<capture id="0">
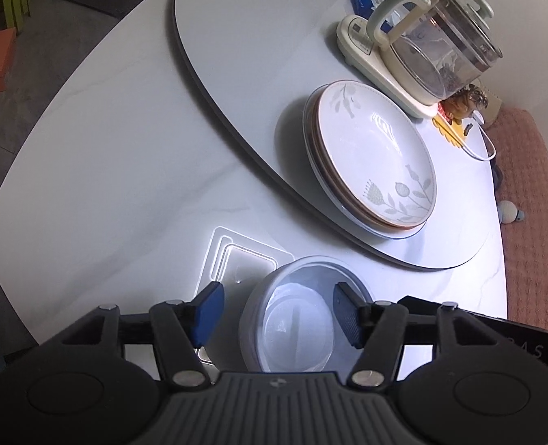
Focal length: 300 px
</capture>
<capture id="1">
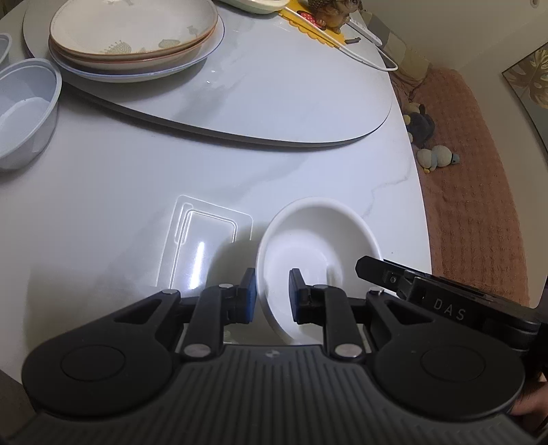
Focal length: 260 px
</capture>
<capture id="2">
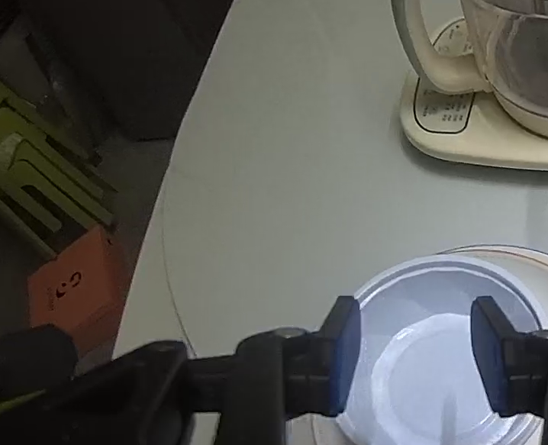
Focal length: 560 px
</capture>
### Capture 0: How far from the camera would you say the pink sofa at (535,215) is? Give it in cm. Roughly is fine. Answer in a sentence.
That's 123 centimetres.

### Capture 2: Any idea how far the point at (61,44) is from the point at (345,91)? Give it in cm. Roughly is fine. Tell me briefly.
Somewhere around 143 centimetres.

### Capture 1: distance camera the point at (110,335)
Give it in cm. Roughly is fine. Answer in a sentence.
I'd say 6 centimetres.

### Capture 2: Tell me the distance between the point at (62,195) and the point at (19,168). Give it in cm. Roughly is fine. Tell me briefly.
Estimated: 17 centimetres.

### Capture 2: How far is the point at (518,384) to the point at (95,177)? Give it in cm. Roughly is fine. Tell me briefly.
Close to 189 centimetres.

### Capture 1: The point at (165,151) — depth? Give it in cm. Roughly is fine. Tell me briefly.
Estimated at 22 centimetres.

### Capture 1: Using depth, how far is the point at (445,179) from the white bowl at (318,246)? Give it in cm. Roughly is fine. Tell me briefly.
Just about 139 centimetres.

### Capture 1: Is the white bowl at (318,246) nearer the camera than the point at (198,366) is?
No

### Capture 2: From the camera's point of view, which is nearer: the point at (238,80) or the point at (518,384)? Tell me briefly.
Looks like the point at (518,384).

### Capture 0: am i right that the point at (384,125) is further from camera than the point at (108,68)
Yes

